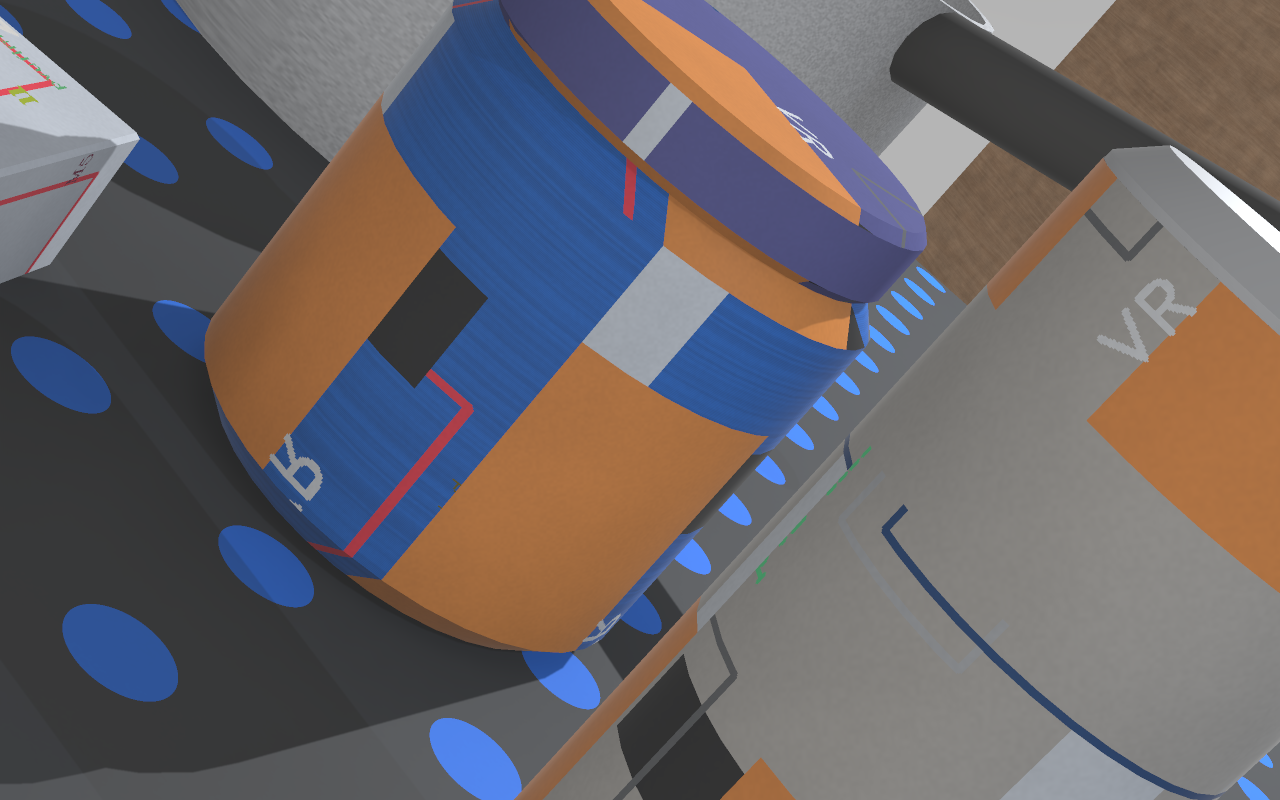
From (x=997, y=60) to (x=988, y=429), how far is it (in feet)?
0.93

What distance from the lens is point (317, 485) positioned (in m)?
0.30

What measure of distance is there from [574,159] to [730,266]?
0.090 feet

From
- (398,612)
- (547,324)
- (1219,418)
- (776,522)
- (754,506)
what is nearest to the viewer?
(1219,418)

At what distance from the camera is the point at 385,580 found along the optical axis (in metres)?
0.30

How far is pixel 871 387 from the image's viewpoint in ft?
2.08

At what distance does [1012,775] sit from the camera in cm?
18.2

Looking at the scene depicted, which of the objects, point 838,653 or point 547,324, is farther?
point 547,324

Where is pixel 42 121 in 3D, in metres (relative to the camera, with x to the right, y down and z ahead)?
(-0.089, -0.041, 0.288)

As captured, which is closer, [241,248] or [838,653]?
[838,653]

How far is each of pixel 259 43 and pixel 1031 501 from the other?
1.028 feet

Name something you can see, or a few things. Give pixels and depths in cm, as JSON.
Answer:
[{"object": "jar", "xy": [553, 310], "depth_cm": 28.3}]

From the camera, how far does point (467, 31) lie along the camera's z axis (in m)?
0.29

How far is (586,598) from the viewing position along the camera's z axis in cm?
31.2

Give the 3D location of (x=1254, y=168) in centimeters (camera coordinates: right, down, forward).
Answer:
(153.8, -57.9, 485.5)

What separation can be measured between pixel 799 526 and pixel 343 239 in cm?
12.3

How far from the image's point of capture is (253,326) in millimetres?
308

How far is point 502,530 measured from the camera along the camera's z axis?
0.30 metres
